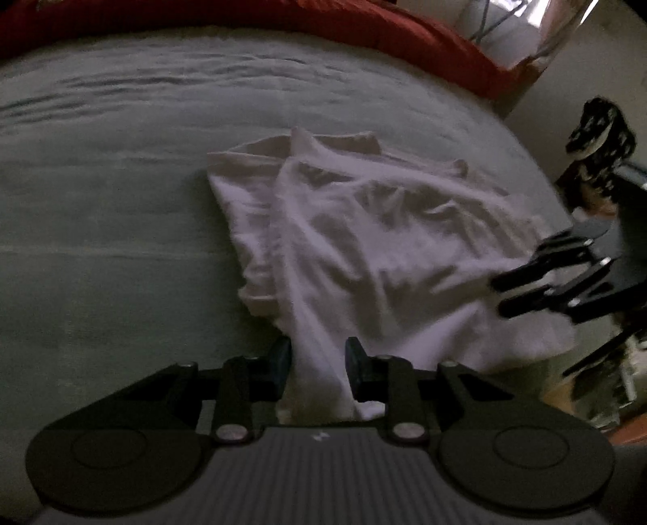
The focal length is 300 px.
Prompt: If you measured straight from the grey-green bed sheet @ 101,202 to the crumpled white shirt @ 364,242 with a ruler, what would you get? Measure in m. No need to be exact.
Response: 0.20 meters

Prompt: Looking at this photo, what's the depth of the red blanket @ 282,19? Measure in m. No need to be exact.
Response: 0.45 meters

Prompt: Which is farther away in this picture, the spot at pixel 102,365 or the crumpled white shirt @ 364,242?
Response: the crumpled white shirt @ 364,242

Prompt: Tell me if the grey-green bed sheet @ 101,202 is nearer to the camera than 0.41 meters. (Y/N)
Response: Y

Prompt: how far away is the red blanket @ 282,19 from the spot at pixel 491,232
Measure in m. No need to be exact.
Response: 0.57 meters

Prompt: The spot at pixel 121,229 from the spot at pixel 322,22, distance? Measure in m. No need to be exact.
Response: 0.60 meters

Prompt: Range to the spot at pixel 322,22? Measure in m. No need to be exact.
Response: 0.47 meters

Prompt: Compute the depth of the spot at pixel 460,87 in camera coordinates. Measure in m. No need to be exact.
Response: 0.70 meters

